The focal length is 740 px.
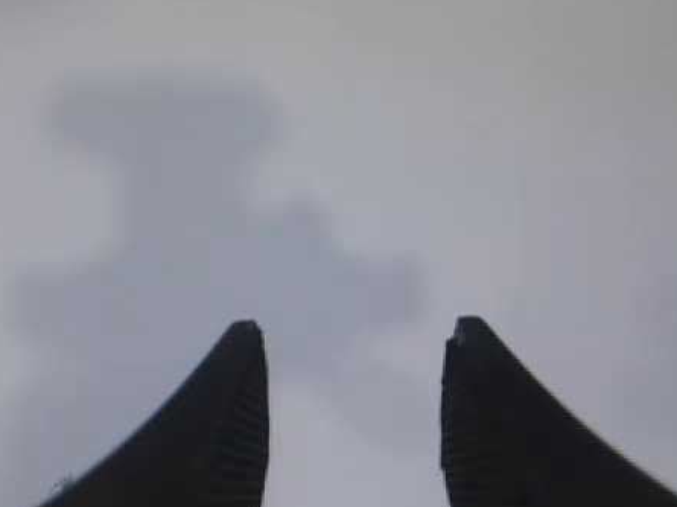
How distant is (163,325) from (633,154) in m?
0.228

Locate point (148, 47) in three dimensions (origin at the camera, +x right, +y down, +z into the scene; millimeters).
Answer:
(-89, -96, 344)

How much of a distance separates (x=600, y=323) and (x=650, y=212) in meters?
0.060

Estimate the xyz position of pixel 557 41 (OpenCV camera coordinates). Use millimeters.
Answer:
(109, -105, 362)

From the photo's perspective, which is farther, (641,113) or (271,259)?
(641,113)

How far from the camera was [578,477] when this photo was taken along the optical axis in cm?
7.6

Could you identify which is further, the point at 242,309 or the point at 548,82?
the point at 548,82

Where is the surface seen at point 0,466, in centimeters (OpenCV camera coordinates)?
(-12.7, 8.0, 29.7)

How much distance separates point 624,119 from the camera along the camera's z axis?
354mm

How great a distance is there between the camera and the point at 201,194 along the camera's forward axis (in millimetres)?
329

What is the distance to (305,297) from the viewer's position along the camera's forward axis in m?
0.321

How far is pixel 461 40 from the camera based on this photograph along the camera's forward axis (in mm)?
358

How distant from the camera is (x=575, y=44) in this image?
36.3 centimetres

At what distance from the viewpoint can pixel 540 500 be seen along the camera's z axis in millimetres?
73

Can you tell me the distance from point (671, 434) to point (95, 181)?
267mm

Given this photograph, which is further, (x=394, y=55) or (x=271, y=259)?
(x=394, y=55)

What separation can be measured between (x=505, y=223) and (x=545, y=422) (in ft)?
0.842

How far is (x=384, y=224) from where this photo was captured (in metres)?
0.331

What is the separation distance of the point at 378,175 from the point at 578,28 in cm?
13.2

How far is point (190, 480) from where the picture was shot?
78mm
